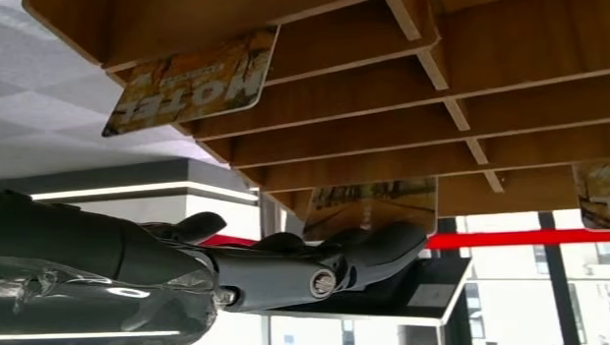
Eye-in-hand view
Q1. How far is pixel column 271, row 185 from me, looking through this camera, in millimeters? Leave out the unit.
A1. 210

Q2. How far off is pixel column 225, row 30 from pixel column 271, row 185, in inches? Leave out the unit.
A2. 3.8

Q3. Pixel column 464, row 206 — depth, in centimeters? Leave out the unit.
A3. 20.7

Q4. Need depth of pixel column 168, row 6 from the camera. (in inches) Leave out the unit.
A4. 5.6

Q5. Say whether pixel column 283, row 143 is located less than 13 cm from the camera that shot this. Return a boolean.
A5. False

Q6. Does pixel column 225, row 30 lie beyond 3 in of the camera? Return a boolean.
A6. True

